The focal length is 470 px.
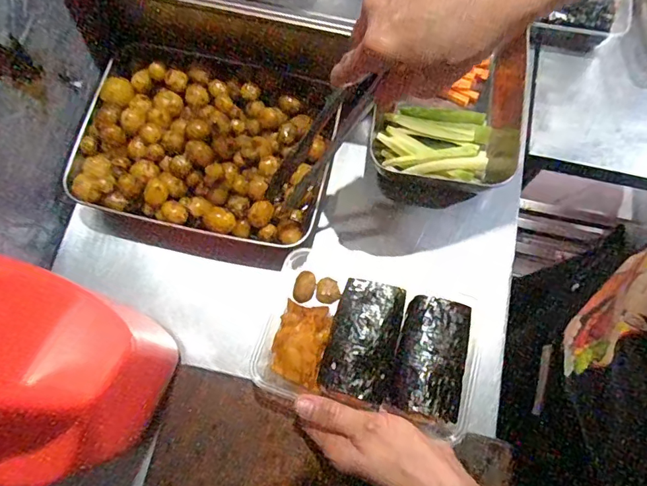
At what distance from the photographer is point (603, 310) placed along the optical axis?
1.109ft

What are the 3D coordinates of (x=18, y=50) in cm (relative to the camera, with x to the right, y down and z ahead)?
(-26.0, -16.4, 39.8)

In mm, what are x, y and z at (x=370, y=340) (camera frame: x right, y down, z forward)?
(38, 78, 375)

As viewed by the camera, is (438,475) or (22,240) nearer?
(438,475)

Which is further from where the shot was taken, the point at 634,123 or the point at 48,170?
the point at 634,123

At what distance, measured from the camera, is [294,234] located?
1.574 ft

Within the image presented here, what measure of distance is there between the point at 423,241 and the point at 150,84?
0.336m

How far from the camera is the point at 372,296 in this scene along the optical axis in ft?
1.272

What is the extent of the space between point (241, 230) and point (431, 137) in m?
0.231

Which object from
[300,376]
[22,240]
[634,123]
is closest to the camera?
[300,376]

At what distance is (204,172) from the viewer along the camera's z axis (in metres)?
0.473

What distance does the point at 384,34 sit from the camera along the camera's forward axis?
27.4 cm

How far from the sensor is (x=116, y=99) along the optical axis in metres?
0.472

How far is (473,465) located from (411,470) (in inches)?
4.45

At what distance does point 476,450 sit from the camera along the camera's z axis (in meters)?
0.401

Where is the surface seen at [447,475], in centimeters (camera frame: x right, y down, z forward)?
(8.5, 15.9, 31.9)

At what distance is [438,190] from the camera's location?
509 mm

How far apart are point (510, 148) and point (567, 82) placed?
0.114 meters

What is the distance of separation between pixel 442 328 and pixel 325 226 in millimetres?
185

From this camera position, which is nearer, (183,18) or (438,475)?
(438,475)

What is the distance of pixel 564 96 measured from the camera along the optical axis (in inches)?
21.45

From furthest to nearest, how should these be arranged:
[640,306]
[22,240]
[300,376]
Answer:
[22,240] → [300,376] → [640,306]

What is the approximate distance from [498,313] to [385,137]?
224 mm
